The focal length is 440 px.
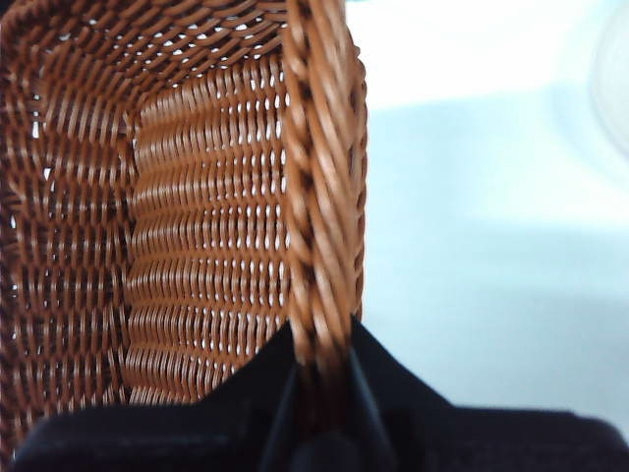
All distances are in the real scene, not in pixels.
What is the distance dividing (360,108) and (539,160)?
0.766 ft

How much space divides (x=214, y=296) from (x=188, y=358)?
0.04m

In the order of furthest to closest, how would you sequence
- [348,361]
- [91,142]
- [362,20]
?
[362,20]
[91,142]
[348,361]

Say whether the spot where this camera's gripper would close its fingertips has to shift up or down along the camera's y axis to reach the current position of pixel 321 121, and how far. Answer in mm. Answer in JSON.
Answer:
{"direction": "up", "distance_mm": 56}

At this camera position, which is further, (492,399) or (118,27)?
(492,399)

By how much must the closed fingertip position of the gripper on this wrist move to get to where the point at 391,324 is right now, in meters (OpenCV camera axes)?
(0.047, 0.032, 0.182)

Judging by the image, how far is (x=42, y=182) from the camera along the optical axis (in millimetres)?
229

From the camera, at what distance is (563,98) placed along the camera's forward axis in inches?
12.58

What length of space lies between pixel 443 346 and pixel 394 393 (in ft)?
0.71

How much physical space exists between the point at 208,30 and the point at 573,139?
249 millimetres

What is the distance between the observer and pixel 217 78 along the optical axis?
0.22 meters

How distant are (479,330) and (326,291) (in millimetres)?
212

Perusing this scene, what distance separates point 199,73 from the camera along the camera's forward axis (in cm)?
22.4

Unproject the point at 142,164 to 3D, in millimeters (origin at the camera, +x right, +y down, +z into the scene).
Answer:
(-101, -39, 250)

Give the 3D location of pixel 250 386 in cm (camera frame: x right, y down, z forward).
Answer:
(-1.4, 2.9, 8.5)

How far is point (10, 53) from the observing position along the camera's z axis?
21.5 centimetres

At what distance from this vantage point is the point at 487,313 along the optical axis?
28.4 cm

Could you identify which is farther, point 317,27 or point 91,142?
point 91,142

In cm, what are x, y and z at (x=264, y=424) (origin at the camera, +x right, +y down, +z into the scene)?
(-0.9, 3.0, 7.0)

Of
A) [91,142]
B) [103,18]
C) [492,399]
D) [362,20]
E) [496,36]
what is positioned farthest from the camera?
[362,20]

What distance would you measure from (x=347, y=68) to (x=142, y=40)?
0.14 metres

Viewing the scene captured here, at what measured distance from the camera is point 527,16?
35.9 centimetres

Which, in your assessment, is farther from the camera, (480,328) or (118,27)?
(480,328)

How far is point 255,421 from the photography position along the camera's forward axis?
0.06 meters

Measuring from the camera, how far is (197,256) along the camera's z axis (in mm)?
219

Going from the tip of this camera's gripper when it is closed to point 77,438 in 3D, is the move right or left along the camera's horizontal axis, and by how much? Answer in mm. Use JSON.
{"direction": "left", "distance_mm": 30}

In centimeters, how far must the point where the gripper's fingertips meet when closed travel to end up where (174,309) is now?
12.7
